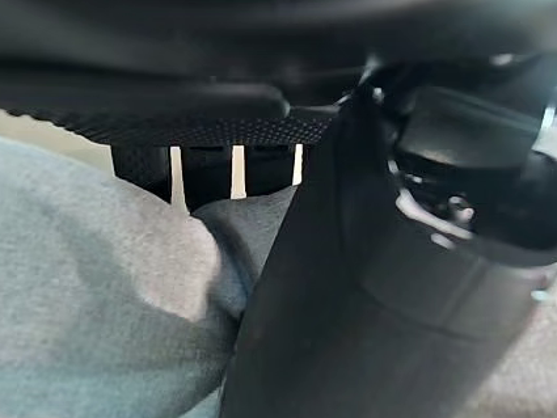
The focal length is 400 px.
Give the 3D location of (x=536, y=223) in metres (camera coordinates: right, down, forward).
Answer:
(0.039, 0.002, 0.065)

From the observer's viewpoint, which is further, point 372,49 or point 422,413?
point 422,413

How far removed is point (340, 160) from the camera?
0.223ft

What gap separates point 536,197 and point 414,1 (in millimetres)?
37

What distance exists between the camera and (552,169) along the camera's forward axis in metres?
0.068

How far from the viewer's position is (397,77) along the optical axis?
6.3 cm

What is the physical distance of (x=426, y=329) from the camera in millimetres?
67

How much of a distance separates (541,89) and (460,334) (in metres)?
0.040

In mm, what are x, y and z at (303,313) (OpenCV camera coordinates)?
(5, 20, 79)

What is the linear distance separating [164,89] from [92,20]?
0.014 metres

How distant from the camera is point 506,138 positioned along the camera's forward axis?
2.51 inches

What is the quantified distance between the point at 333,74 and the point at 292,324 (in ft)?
0.163

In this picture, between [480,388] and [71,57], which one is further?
[480,388]

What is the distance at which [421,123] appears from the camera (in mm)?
63

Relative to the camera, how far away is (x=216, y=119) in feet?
0.241

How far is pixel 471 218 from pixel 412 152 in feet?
0.044

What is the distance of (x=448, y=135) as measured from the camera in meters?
0.063

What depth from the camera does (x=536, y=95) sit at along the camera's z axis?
63 mm

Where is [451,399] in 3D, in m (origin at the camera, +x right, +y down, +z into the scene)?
(0.032, 0.035, 0.079)
